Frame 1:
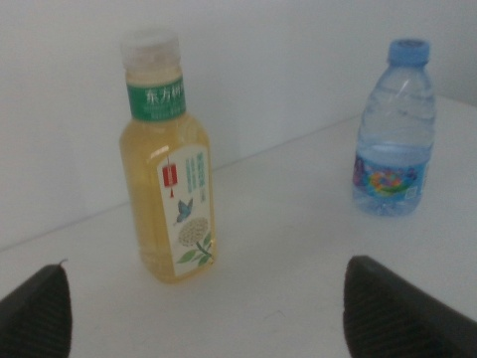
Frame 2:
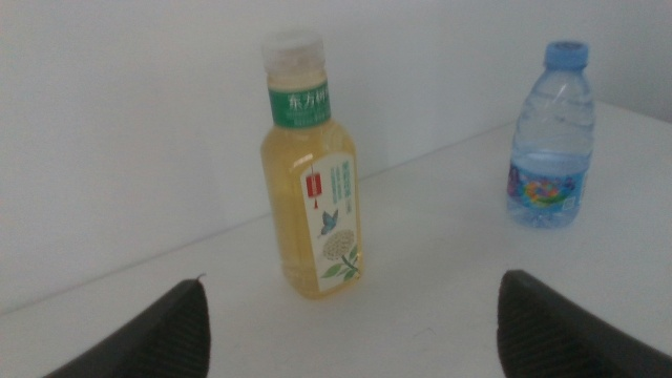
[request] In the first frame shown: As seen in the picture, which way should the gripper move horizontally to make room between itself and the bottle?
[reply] left
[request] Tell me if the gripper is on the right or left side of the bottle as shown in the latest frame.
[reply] left
